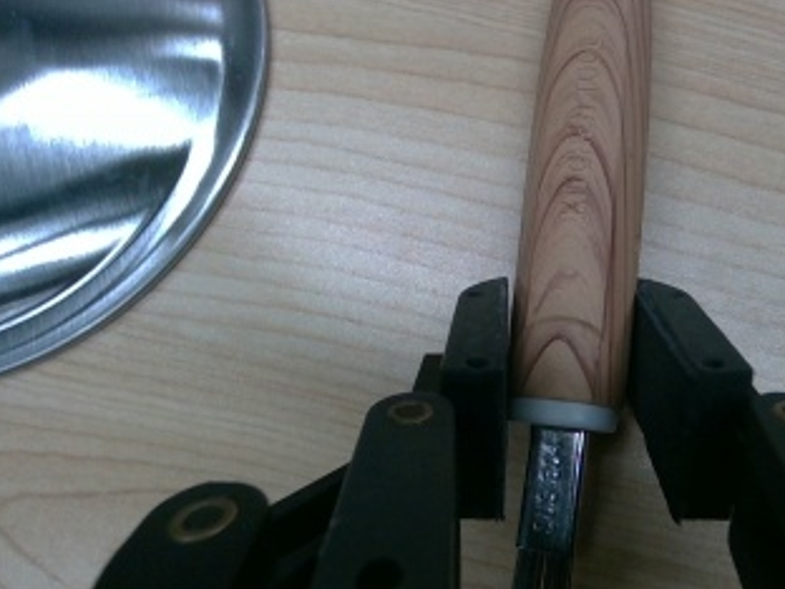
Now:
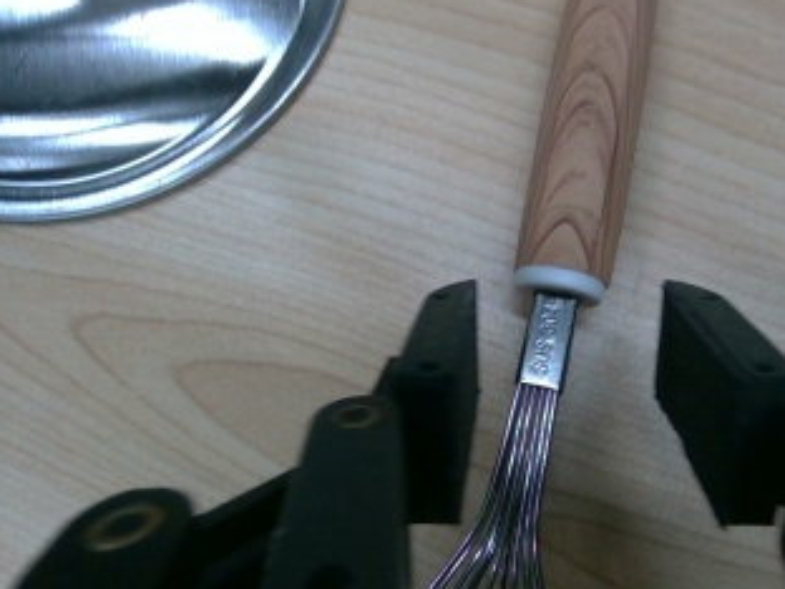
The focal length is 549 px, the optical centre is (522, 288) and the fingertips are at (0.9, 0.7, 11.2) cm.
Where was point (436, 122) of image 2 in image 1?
[393, 212]
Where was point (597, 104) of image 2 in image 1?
[585, 179]
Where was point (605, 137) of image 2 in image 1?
[598, 221]
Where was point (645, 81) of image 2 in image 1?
[640, 138]
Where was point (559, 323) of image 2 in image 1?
[565, 461]
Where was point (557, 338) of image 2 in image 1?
[564, 481]
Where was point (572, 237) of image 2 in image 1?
[568, 359]
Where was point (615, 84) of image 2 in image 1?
[605, 150]
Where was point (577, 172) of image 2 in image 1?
[567, 272]
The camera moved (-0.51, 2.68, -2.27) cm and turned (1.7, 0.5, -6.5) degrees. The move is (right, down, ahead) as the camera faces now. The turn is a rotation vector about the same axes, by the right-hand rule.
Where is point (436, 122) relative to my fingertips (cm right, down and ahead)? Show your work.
Match in image 1: (393, 212)
Lens distortion: small
Without the rotation = (393, 212) rotated by (-1.7, -0.5, 6.5) degrees = (397, 214)
Shift in y = 214 - 122 = 92 px
Pixels from centre = 214 - 288 = -74 px
Depth = (focal length * move down - pixels from centre * move ahead) / shift = (549 * 2.68 - (-74) * (-2.27)) / 92 = (1471.32 - 167.98) / 92 = 1303.34 / 92 = 14.2 cm
Right of the camera = (x - centre x) * depth / focal length = (436 - 522) * 14.2 / 549 = -2.2 cm
Down from the camera = (y - centre y) * depth / focal length = (122 - 288) * 14.2 / 549 = -4.3 cm
Offset = (right, down, depth) - fingertips = (-2.2, -4.3, 14.2) - (0.9, 0.7, 11.2) = (-3.1, -5.0, 3.0) cm
Between the fingers? no
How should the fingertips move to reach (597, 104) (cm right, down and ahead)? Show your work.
Match in image 1: (585, 179)
Lens distortion: small
Without the rotation = (585, 179) rotated by (-1.7, -0.5, 6.5) degrees = (591, 203)
Shift in y = 203 - 104 = 99 px
Pixels from centre = 203 - 288 = -85 px
Depth = (focal length * move down - pixels from centre * move ahead) / shift = (549 * 2.68 - (-85) * (-2.27)) / 99 = (1471.32 - 192.95) / 99 = 1278.37 / 99 = 12.9 cm
Right of the camera = (x - centre x) * depth / focal length = (597 - 522) * 12.9 / 549 = 1.8 cm
Down from the camera = (y - centre y) * depth / focal length = (104 - 288) * 12.9 / 549 = -4.3 cm
Offset = (right, down, depth) - fingertips = (1.8, -4.3, 12.9) - (0.9, 0.7, 11.2) = (0.9, -5.0, 1.7) cm
Between the fingers? no
